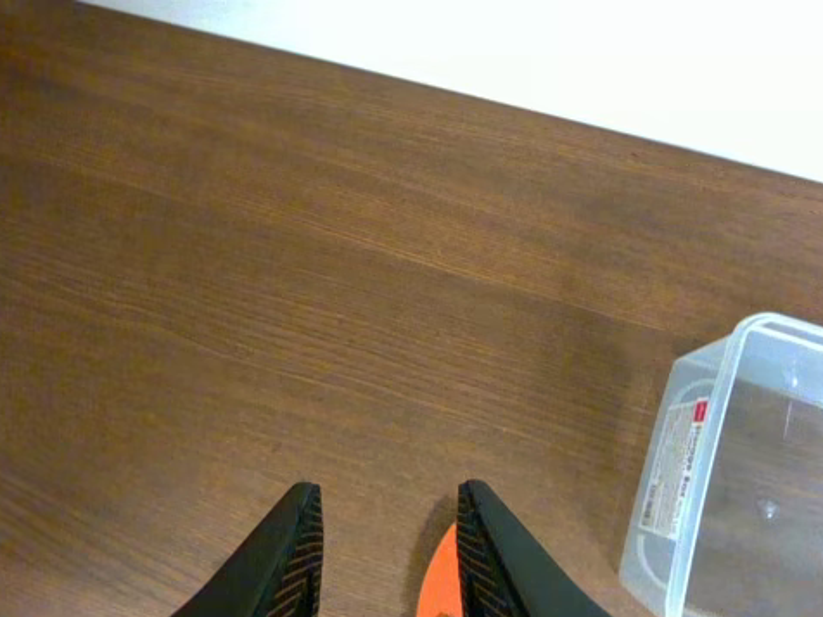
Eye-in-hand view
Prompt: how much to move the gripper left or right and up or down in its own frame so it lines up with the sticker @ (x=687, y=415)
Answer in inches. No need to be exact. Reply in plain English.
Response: The sideways and vertical offset from the gripper's axis to the sticker @ (x=687, y=415) is 7 inches to the right and 5 inches down.

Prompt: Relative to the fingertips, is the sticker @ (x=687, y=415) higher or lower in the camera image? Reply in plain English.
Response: The sticker @ (x=687, y=415) is higher in the camera image.

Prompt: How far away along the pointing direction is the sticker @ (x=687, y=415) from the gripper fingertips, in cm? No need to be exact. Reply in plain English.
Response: Counting only the direction the gripper points, the sticker @ (x=687, y=415) is ahead of the jaw tips by 20 centimetres.

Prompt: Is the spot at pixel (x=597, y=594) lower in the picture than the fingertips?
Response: Yes.

